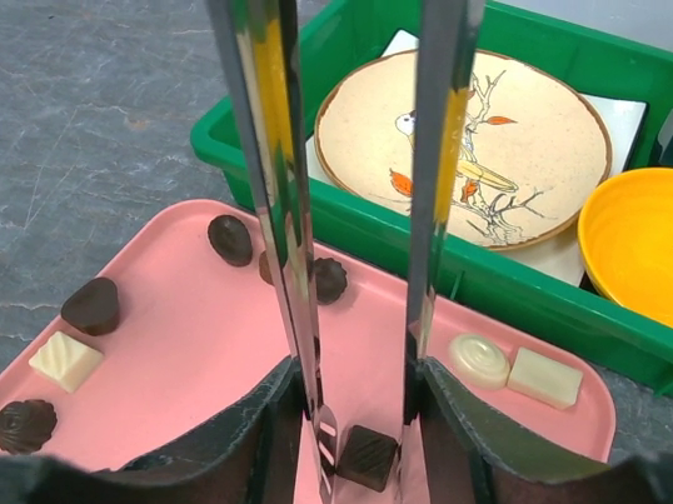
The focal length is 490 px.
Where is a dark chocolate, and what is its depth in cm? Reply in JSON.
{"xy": [90, 309], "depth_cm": 27.7}
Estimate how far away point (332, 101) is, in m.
0.345
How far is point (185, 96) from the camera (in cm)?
41.0
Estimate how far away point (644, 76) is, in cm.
35.7
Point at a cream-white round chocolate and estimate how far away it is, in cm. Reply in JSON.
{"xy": [479, 362], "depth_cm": 27.0}
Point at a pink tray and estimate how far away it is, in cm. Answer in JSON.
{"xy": [199, 337], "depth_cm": 29.0}
